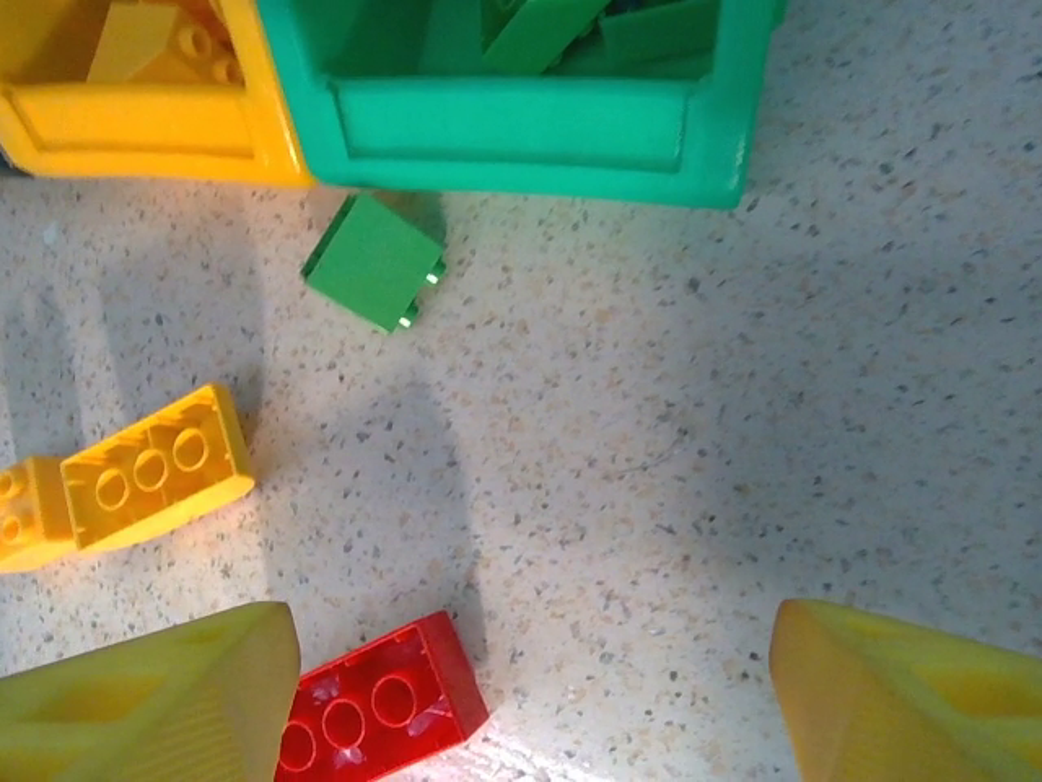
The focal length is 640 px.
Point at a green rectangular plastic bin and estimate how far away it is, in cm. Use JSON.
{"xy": [396, 105], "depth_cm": 16.5}
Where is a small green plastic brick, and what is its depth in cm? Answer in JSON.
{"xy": [375, 259], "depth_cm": 18.4}
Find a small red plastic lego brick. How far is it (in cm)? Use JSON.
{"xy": [399, 699], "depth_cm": 16.6}
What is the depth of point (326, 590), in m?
0.20
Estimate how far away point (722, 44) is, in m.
0.13
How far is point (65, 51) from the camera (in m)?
0.22
